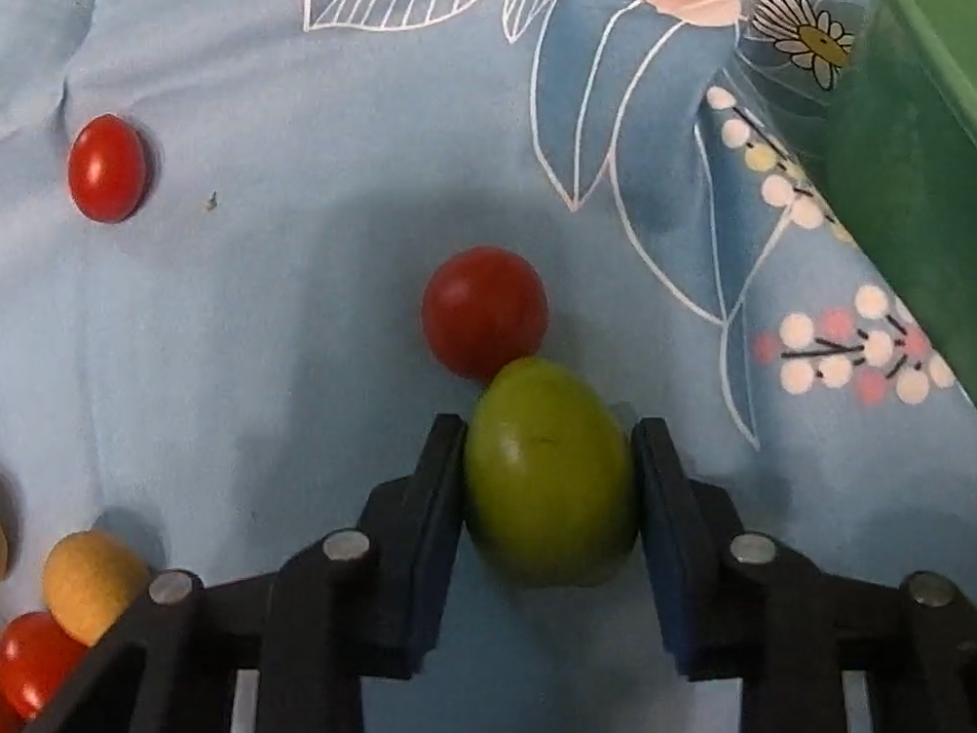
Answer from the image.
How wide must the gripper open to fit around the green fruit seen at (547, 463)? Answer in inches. 1.1
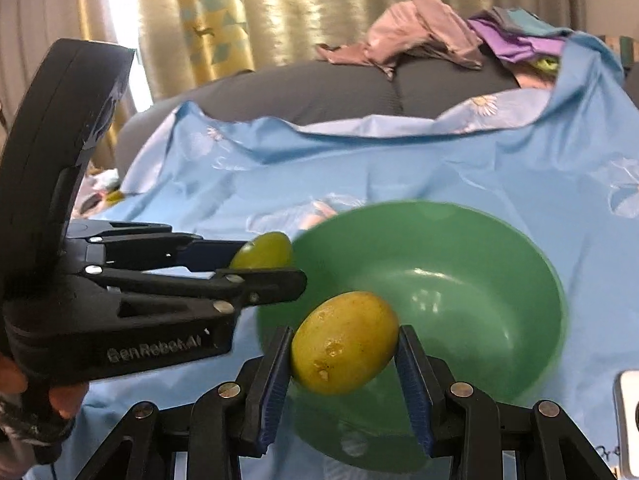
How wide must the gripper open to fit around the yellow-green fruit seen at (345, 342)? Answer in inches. 1.7
